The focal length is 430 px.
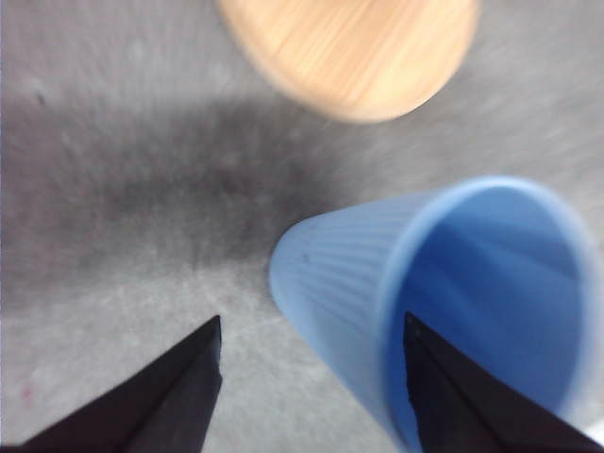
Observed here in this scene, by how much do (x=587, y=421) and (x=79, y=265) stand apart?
34.7 cm

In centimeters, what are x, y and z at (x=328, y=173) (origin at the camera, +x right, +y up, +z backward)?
(0.7, 2.7, -21.6)

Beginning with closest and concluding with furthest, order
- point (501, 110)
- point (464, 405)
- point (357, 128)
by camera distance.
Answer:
point (464, 405)
point (357, 128)
point (501, 110)

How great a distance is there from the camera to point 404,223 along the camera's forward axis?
0.359ft

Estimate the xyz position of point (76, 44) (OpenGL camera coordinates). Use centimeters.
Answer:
(-9.2, 7.1, -16.8)

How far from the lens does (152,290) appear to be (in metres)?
0.181

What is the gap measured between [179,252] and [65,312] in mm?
48

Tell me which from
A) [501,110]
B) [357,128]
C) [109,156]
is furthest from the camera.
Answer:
[501,110]

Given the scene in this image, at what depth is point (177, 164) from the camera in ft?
0.606

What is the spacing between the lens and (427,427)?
10.5 centimetres

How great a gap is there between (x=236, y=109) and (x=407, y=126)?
0.314ft

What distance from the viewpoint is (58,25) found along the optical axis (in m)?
0.165

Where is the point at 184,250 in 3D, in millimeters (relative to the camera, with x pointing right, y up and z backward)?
(-56, -11, -187)

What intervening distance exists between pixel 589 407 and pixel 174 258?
1.025 feet

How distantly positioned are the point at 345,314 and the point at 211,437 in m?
0.120

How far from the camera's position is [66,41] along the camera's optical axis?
0.546 feet

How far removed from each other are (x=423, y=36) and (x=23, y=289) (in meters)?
0.216

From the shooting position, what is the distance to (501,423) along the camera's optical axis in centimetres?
7.6

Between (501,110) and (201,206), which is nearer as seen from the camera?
(201,206)

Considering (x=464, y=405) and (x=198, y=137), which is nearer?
(x=464, y=405)

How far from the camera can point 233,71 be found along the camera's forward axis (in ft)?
0.638

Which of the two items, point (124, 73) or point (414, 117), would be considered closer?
point (124, 73)

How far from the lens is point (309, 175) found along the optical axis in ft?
0.693
